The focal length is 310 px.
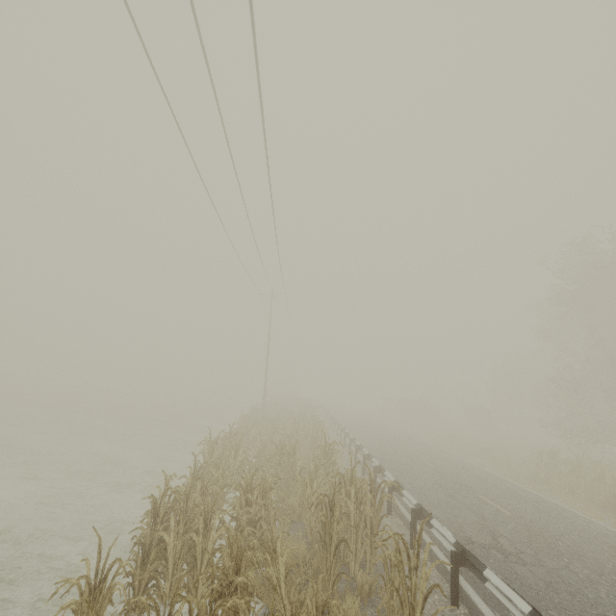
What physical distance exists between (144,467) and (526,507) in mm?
14861

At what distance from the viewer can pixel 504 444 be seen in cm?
2802

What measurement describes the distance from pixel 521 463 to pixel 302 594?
20.7 metres

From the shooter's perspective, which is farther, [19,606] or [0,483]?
[0,483]

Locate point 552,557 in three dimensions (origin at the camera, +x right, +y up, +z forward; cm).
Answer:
(594, -606, 747)

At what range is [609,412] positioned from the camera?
19953 millimetres

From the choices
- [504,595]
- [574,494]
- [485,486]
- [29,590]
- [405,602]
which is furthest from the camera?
[574,494]

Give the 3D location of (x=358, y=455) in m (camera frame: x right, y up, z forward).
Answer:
(2.76, -8.08, 16.84)

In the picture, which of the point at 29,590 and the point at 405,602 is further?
the point at 29,590

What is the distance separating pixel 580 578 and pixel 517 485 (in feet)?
30.0

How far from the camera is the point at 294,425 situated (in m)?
15.8

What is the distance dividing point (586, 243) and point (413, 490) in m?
25.6

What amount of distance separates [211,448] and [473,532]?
8.88 metres

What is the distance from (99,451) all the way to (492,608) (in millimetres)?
16001

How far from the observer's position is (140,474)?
1206cm

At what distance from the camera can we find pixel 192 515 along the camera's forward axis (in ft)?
20.7

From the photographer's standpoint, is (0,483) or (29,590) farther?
(0,483)

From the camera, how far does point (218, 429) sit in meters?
23.0

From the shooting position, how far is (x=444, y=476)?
1396 centimetres

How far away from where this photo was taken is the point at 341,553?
6.71m

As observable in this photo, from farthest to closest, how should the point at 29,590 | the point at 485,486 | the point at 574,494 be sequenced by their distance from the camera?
the point at 574,494 → the point at 485,486 → the point at 29,590

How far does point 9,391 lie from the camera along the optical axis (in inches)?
1231

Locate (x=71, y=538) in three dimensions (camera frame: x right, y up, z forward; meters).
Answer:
(-5.66, -5.52, 7.38)
